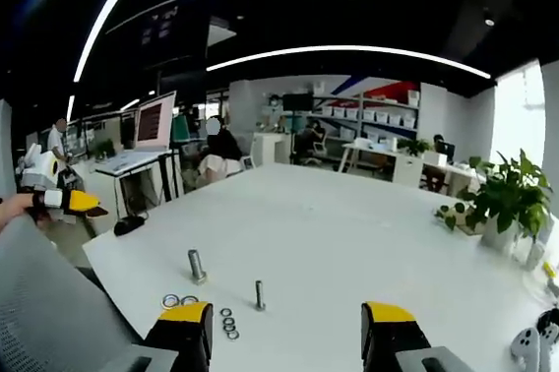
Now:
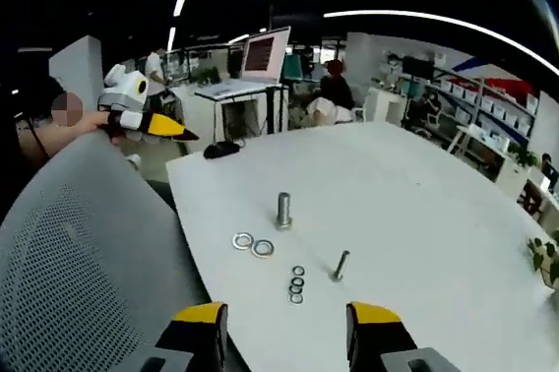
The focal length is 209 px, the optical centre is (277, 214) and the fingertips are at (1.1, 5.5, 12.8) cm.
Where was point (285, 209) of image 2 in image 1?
[197, 264]
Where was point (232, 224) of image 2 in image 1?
[156, 290]
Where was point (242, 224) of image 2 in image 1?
[164, 287]
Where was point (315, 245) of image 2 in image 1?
[232, 287]
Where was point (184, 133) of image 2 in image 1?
[96, 207]
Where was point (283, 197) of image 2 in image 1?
[192, 253]
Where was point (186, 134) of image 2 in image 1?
[97, 209]
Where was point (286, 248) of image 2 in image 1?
[209, 297]
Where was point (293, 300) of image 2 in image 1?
[230, 337]
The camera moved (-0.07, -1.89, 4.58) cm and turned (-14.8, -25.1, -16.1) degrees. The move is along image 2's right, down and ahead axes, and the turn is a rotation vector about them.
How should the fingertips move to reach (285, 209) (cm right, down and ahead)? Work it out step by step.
Same point in image 1: (197, 264)
Lens distortion: too large to triangulate
Depth by eye: about 34.2 cm
Right of the camera: about 1.5 cm
Down from the camera: about -0.8 cm
Offset = (right, down, depth) - fingertips = (1.5, -0.8, 34.2) - (1.1, 5.5, 12.8) = (0.4, -6.3, 21.4) cm
Between the fingers? no
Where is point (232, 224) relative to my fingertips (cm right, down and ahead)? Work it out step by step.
Same point in image 1: (156, 290)
Lens distortion: too large to triangulate
Depth by eye: about 37.6 cm
Right of the camera: about -8.1 cm
Down from the camera: about 2.0 cm
Offset = (right, down, depth) - fingertips = (-8.1, 2.0, 37.6) - (1.1, 5.5, 12.8) = (-9.2, -3.5, 24.8) cm
Between the fingers? no
